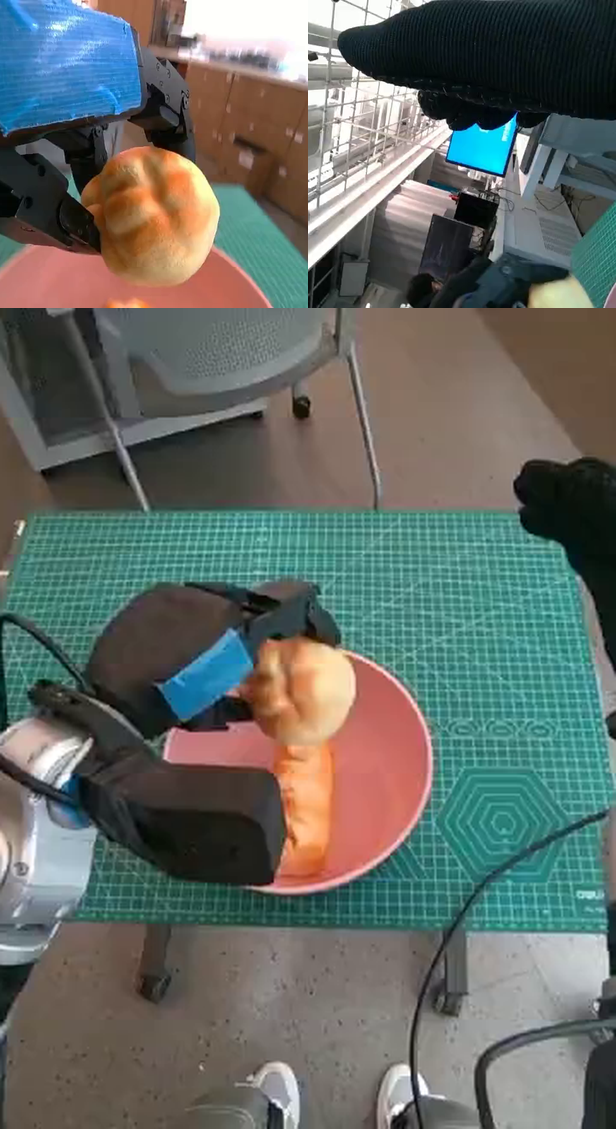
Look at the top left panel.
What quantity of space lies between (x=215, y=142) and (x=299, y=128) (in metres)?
0.773

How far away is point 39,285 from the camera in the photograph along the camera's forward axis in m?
0.208

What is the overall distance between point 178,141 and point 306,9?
233.6 centimetres

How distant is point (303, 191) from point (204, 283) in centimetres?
167.7

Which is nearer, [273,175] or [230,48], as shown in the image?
[273,175]

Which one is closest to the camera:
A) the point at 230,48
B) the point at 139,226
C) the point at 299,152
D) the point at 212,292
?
the point at 139,226

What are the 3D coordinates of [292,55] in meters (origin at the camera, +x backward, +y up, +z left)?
(-2.011, 0.767, -1.075)

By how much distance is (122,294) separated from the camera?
250mm

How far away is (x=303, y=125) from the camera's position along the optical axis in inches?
64.17

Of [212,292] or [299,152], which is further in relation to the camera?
[299,152]

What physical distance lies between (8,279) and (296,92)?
1873 mm

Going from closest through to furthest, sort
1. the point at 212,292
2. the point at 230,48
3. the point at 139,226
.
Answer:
the point at 139,226 → the point at 212,292 → the point at 230,48

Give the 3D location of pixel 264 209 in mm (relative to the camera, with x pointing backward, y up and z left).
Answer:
(-1795, -384, -768)

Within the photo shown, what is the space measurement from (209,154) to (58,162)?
1706 mm

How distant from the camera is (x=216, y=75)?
2.287 meters

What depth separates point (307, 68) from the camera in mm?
1921

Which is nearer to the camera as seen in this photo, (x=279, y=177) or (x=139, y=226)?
(x=139, y=226)

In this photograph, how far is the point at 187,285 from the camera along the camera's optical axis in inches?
9.62

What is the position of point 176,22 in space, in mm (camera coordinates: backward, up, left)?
(-3344, 1737, -299)

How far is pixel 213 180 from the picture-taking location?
209.1 cm

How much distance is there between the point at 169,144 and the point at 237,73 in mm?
2156

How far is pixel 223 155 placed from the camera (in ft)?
6.526

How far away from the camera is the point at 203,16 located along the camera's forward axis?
2.872 metres
